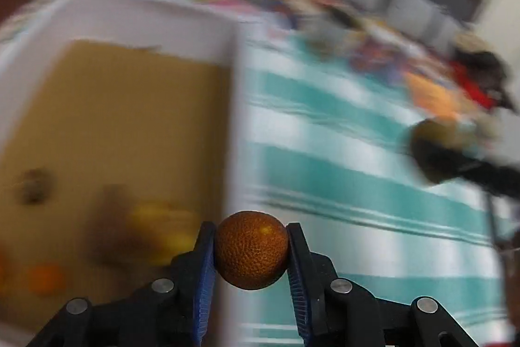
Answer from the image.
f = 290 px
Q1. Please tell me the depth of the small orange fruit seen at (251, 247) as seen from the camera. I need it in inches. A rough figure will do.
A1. 4 in

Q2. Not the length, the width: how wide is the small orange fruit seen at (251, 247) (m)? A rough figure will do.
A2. 0.03 m

